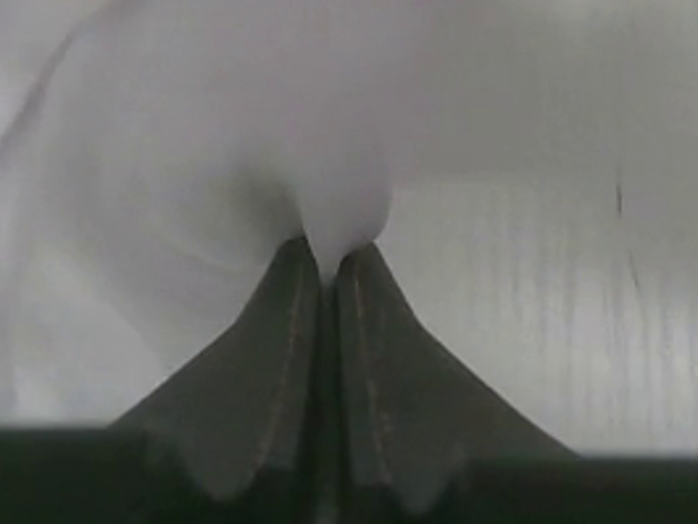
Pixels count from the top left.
Looking at this photo, is the spot at (267, 401) or the spot at (77, 30) farther from where the picture was taken? Farther: the spot at (77, 30)
please estimate depth for the spot at (686, 422) The camera is 25.1 centimetres from the spot at (686, 422).
How far does the spot at (588, 188) lie from the point of view of this shot? The spot at (588, 188) sits about 23.9 centimetres away.
Compute the norm of the vector from the spot at (88, 43) to the spot at (377, 22). About 6.4 centimetres.
From this vantage point, how far off is the spot at (88, 43)? Roughly 21.0 centimetres from the viewpoint.
